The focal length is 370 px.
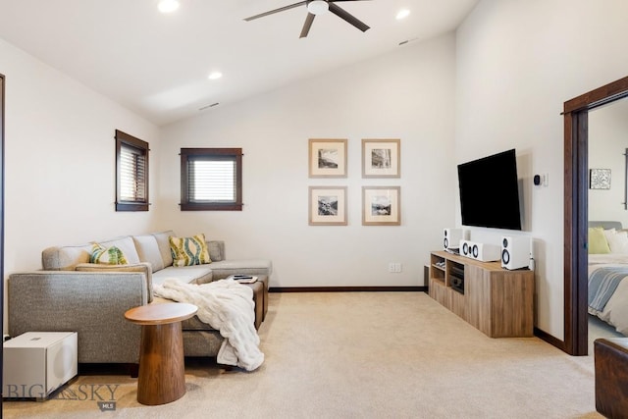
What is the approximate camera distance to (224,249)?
210 inches

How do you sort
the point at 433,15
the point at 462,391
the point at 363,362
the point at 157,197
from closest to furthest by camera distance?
1. the point at 462,391
2. the point at 363,362
3. the point at 433,15
4. the point at 157,197

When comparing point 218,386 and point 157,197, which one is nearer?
point 218,386

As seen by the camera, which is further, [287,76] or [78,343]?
[287,76]

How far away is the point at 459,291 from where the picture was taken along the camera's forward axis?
14.2 ft

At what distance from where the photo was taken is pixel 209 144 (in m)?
5.50

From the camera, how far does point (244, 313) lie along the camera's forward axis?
292 cm

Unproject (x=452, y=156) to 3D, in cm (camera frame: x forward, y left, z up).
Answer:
(553, -208, 79)

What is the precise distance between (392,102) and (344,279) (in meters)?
2.73

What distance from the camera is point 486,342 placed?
3.40m

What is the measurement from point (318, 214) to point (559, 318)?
3183 mm

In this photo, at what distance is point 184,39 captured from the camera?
3389 mm

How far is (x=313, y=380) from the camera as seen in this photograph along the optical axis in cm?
262

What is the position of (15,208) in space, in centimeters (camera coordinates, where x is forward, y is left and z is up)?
(277, 224, 1)

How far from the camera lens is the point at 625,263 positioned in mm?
4145

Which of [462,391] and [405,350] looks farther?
[405,350]

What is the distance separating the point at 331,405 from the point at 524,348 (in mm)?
2015

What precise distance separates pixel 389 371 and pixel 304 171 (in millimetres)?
3328

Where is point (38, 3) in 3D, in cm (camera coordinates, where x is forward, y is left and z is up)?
(242, 181, 135)

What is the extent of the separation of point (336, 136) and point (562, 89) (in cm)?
294

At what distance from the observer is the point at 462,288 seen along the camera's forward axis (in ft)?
14.3

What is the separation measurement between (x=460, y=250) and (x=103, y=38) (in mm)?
4335

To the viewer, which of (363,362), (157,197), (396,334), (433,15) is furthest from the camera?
(157,197)
